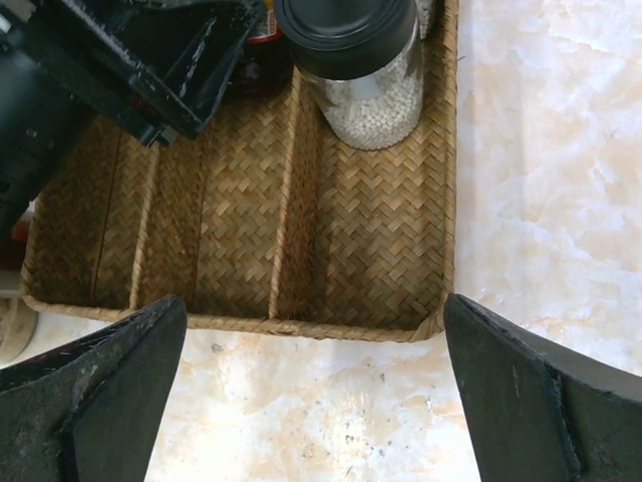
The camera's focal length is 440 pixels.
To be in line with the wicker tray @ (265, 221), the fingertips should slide 37 mm to the left.
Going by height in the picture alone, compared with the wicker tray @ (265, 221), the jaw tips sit lower.
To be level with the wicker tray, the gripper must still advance 123 mm.
